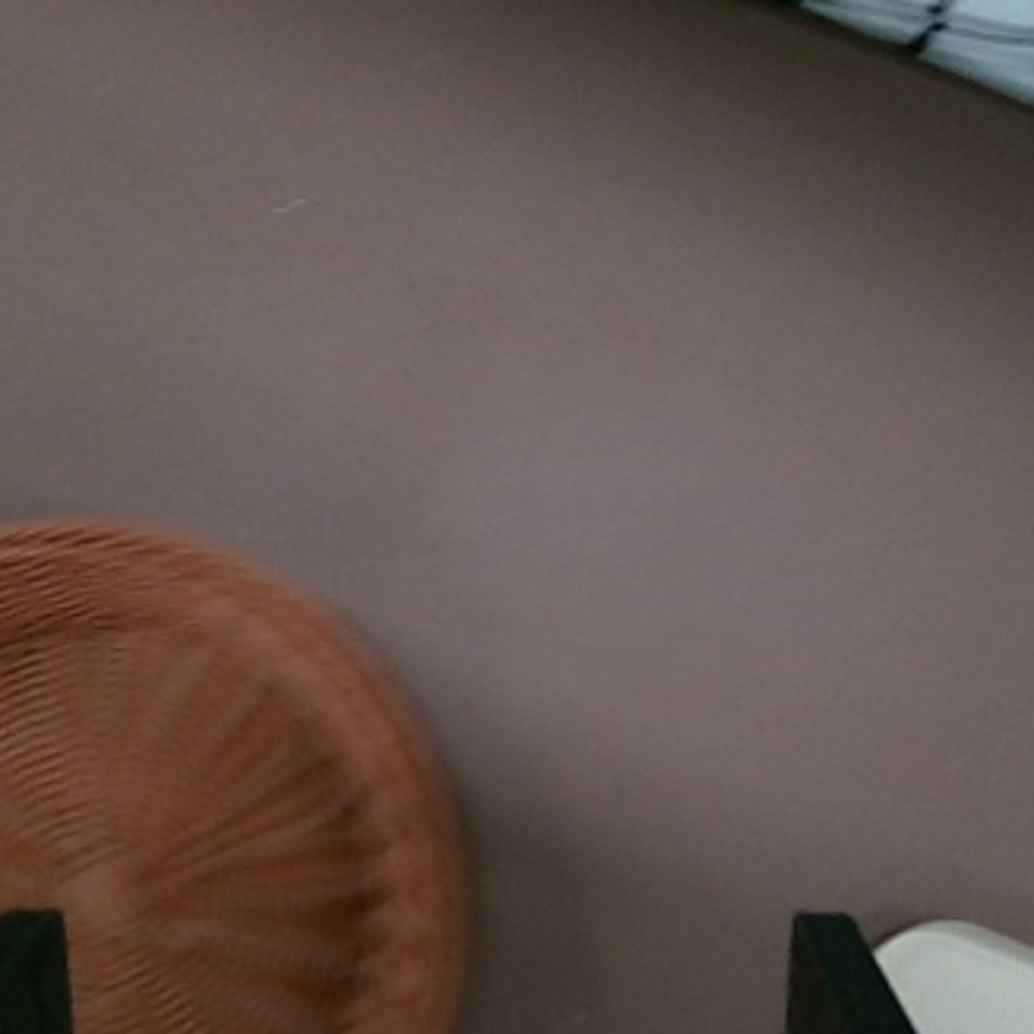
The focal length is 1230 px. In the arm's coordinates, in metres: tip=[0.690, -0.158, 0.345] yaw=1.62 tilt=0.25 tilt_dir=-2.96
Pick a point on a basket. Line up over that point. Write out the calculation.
Basket: pixel (52, 807)
Spot straight below the gripper: (526, 732)
Gap right in the image: about -0.195 m
Gap up in the image: about -0.029 m
Image right, in the arm's axes = (cos(yaw), sin(yaw)) = (cos(1.62), sin(1.62)) = (-0.049, 0.999)
Image up, in the arm's axes = (-sin(yaw), cos(yaw)) = (-0.999, -0.049)
Move = gap right * image right + gap up * image up = -0.195 * (-0.049, 0.999) + (-0.029) * (-0.999, -0.049) = (0.039, -0.193) m
Target = tip + move = (0.690, -0.158) + (0.039, -0.193) = (0.729, -0.351) m
Distance to move = sqrt(0.039^2 + (-0.193)^2) = 0.197 m
Lined up before the move (within 0.02 m)? 0.197 >= 0.02, so no
